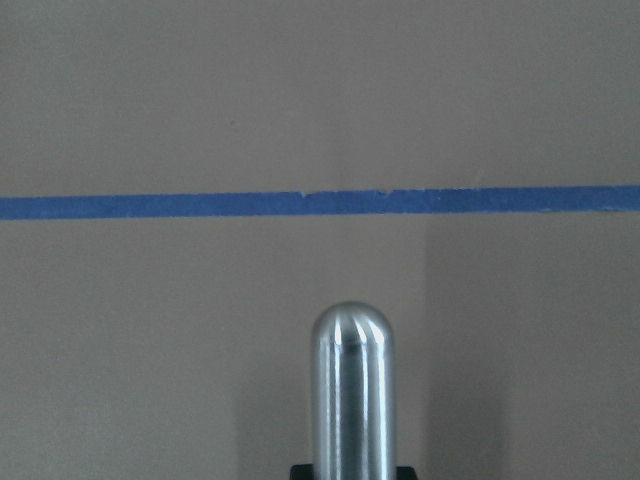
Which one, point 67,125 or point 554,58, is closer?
point 554,58

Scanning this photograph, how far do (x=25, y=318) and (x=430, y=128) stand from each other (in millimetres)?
195

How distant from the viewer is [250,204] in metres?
0.20

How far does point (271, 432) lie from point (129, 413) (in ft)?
0.21

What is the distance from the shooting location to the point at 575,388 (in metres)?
0.19

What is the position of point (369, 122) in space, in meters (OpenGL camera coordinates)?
(0.020, 0.049, -0.189)

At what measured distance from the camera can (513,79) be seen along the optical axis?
0.18 meters

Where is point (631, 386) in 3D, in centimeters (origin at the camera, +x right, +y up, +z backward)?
(12.4, -5.7, -18.4)

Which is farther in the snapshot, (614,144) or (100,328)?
(100,328)

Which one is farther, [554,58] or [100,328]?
[100,328]

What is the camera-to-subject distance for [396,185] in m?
0.19

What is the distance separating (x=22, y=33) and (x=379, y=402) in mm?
213

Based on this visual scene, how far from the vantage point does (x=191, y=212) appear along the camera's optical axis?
198 mm

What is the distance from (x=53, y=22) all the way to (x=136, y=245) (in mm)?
103

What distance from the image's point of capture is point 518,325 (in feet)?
0.61

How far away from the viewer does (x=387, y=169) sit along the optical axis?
0.19 metres

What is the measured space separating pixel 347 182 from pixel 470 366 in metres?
0.09

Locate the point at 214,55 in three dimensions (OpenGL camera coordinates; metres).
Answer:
(-0.044, 0.078, -0.194)

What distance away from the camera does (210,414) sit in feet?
0.66

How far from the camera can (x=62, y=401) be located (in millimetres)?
209

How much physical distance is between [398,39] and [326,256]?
0.09m
